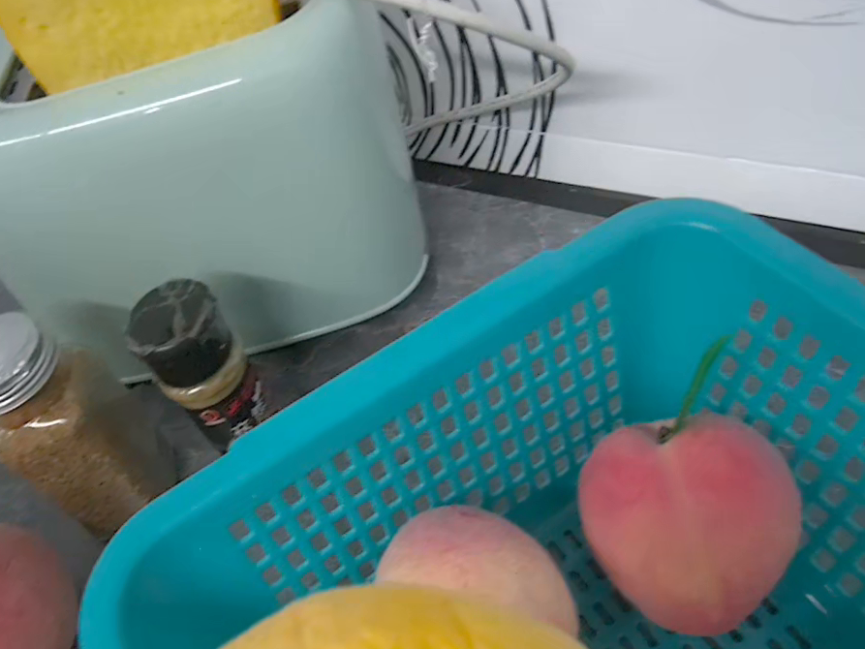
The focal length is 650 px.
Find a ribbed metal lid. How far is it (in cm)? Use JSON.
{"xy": [4, 360], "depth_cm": 26.6}
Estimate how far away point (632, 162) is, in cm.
42.3
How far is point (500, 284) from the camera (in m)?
0.244
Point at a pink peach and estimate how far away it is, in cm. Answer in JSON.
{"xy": [689, 506], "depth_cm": 21.5}
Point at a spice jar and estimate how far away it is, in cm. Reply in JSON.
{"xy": [69, 433], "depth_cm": 28.2}
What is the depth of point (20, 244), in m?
0.312
